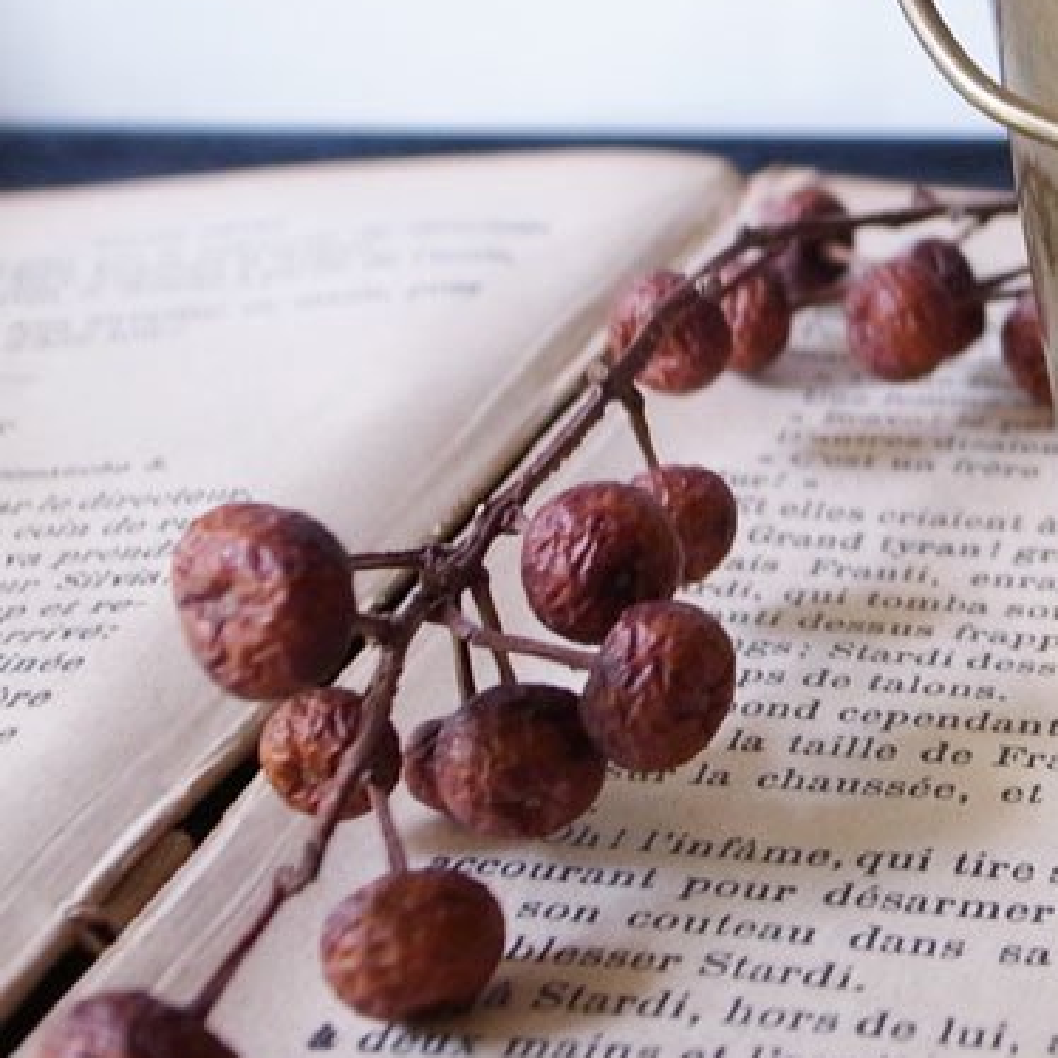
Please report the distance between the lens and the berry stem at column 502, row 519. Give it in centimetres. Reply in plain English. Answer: Measured from the camera, the berry stem at column 502, row 519 is 31.2 centimetres away.
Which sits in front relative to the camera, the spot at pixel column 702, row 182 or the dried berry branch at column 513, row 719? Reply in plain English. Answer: Looking at the spot at pixel column 702, row 182 and the dried berry branch at column 513, row 719, what sits nearer the lens is the dried berry branch at column 513, row 719.
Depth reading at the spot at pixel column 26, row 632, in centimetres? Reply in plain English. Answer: The distance between the lens and the spot at pixel column 26, row 632 is 32.0 centimetres.
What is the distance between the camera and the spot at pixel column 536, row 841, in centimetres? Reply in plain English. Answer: The camera sees the spot at pixel column 536, row 841 at a depth of 29.8 centimetres.
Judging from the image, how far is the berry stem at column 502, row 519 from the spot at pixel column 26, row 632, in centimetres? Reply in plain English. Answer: The segment joining the berry stem at column 502, row 519 and the spot at pixel column 26, row 632 has a length of 3.9 centimetres.
